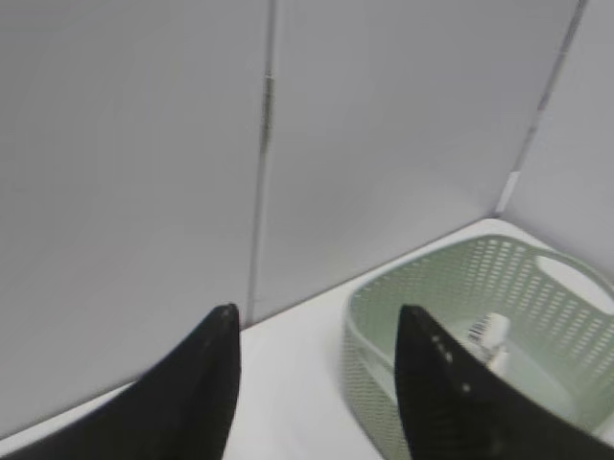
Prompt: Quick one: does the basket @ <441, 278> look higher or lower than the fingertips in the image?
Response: Higher

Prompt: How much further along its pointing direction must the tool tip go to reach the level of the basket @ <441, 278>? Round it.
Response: Approximately 27 centimeters

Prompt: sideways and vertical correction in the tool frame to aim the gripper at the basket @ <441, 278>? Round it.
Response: 11 centimeters right, 13 centimeters down

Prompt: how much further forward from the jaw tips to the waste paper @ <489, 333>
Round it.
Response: Approximately 25 centimeters

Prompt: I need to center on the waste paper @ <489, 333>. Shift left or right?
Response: Right

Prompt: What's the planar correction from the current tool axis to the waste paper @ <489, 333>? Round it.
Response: 15 centimeters right, 17 centimeters down

